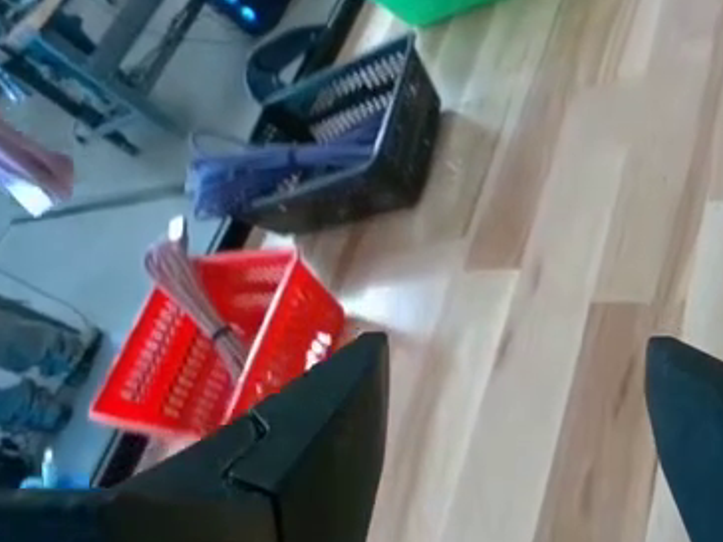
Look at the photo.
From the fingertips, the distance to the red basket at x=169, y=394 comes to 0.380 m.
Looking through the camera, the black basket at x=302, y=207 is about 0.419 m away.
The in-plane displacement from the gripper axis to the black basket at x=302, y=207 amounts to 0.113 m left and 0.053 m down.
